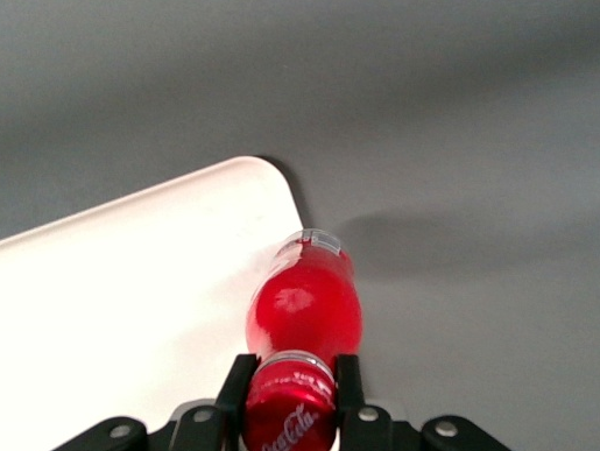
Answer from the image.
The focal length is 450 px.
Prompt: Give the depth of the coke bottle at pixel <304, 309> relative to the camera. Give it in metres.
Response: 0.164

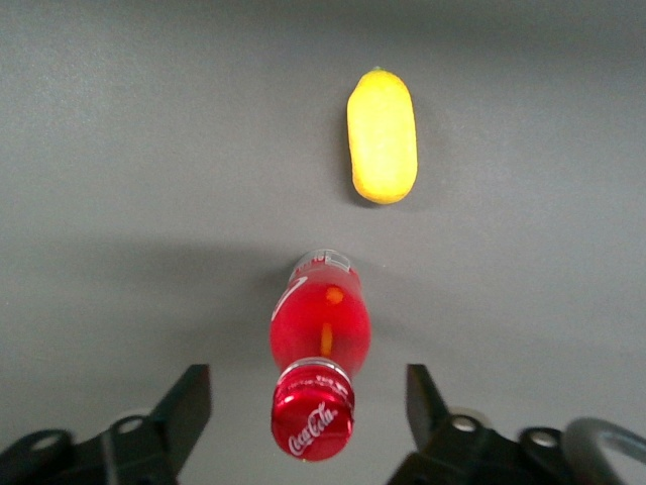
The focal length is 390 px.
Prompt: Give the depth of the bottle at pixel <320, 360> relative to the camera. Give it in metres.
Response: 0.136

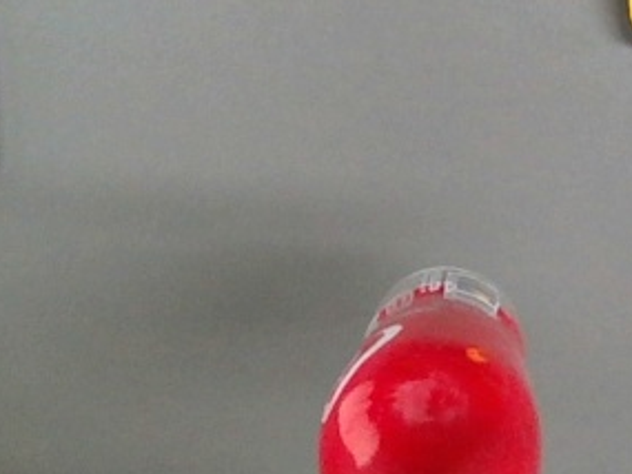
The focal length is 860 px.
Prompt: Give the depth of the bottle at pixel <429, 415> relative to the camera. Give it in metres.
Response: 0.166

